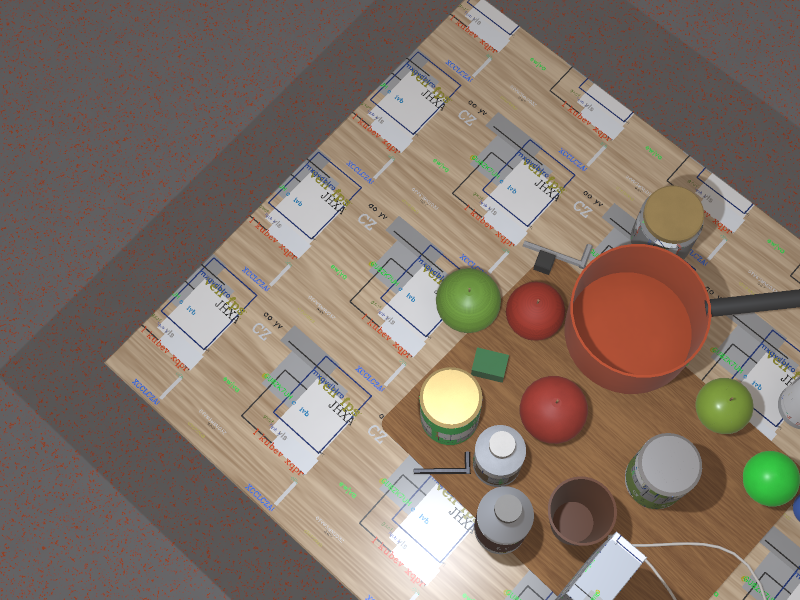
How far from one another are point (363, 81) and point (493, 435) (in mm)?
1159

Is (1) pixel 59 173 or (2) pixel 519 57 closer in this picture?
(2) pixel 519 57

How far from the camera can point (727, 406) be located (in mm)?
1488

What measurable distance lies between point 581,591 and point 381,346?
435 millimetres

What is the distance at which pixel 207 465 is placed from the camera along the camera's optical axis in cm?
218.5

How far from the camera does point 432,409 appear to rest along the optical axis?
1447 millimetres

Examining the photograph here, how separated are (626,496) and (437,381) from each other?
0.284 m

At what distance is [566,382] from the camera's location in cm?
149.9

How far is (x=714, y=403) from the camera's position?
1.493 m

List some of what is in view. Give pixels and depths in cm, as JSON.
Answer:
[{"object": "can", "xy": [663, 471], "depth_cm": 141.9}, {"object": "cube", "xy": [544, 262], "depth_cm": 159.3}]

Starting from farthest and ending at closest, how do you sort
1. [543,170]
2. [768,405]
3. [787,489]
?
[543,170]
[768,405]
[787,489]

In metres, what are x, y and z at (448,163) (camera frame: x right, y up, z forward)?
(0.065, 0.184, 1.665)

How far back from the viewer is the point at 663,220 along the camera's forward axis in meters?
1.526

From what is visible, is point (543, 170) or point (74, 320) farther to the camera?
point (74, 320)

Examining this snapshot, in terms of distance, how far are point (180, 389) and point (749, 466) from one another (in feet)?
2.338

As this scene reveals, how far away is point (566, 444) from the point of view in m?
1.542

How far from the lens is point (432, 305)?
63.15 inches

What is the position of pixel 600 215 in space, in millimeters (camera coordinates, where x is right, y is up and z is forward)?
(266, 112, 1637)
